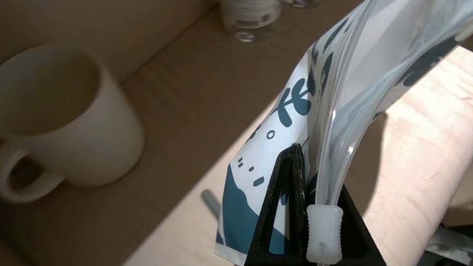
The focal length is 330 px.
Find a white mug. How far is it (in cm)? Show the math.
Location: (55, 108)
Endpoints: (39, 46), (70, 183)
Apparent size = √((70 − 39)² + (183 − 46)²) = 140 px
Physical size ≈ 11.4 cm
Distance from the camera = focal length × physical size ÷ apparent size = 330 × 11.4 ÷ 140 = 26.9 cm
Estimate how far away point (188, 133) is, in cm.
33.3
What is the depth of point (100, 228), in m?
0.292
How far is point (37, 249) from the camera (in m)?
0.284
